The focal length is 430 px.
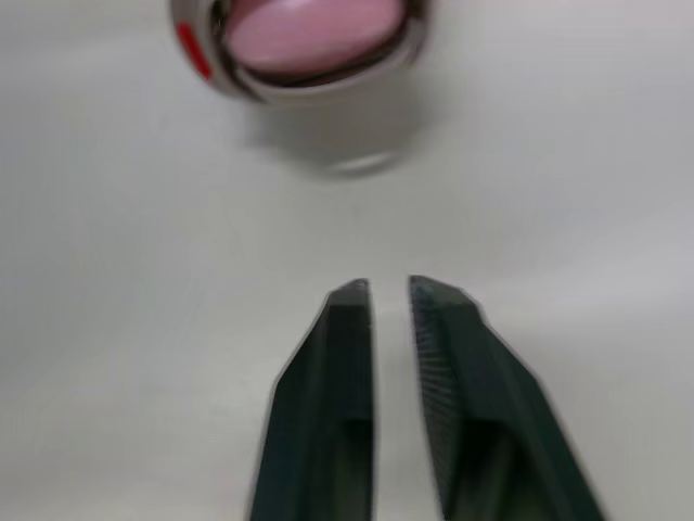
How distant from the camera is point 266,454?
6.2cm

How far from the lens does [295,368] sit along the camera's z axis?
0.070 m

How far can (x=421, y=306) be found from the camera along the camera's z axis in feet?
0.282

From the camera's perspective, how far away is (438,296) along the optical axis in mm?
82

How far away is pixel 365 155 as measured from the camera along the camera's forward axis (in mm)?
161

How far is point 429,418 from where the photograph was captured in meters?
0.081
